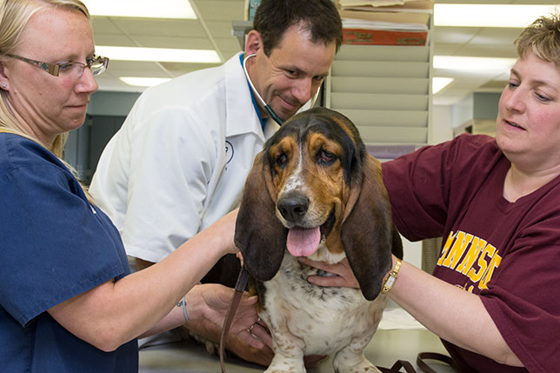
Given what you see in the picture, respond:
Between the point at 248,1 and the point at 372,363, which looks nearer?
the point at 372,363

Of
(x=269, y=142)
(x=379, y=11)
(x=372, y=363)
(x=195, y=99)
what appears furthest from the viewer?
(x=379, y=11)

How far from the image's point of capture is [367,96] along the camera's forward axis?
320cm

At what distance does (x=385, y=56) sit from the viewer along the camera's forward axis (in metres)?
3.20

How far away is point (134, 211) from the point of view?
2.09 m

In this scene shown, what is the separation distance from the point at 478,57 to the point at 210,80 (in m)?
9.10

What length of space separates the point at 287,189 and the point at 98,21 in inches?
323

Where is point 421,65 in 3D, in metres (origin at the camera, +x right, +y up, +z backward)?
(0.79, 0.67, -3.20)

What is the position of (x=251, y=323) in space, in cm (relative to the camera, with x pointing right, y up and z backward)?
(-9, -43, -183)

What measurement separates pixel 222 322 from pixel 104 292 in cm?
59

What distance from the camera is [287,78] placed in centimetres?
236

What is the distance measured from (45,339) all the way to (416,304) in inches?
35.7

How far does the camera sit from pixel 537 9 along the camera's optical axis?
7627 millimetres

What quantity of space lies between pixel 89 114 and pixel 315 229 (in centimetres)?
1550

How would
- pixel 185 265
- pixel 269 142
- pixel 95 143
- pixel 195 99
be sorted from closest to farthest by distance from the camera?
pixel 185 265
pixel 269 142
pixel 195 99
pixel 95 143

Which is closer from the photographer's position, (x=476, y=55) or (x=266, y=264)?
(x=266, y=264)

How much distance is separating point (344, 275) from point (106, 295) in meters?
0.65

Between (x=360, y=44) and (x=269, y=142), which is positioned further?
(x=360, y=44)

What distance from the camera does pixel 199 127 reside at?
7.31ft

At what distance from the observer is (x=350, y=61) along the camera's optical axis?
319 centimetres

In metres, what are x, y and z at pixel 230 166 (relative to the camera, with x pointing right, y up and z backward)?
(-0.21, 0.08, -2.38)

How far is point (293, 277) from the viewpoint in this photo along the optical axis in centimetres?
163

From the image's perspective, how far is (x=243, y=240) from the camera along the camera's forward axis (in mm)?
1503
